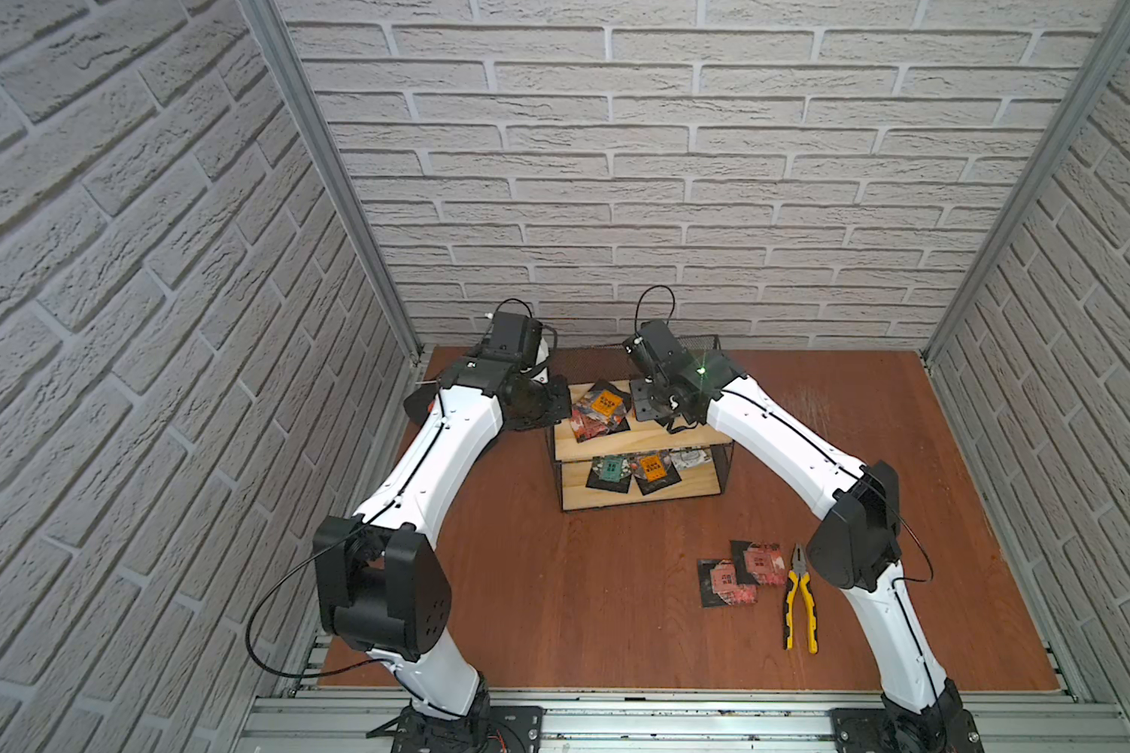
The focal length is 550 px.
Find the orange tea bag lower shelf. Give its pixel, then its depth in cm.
(653, 471), 100.3 cm
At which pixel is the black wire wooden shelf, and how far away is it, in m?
(602, 456), 0.863 m
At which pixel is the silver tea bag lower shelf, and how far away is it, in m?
(685, 457), 1.026 m
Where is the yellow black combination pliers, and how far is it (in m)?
(795, 584), 0.881 m
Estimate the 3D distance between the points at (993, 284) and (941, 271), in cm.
9.6
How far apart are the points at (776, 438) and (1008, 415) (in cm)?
67.1
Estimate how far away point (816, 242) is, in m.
1.060
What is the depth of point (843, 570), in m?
0.572
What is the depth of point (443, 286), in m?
1.134
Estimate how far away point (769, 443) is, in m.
0.598
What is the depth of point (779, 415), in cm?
61.1
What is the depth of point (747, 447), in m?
0.639
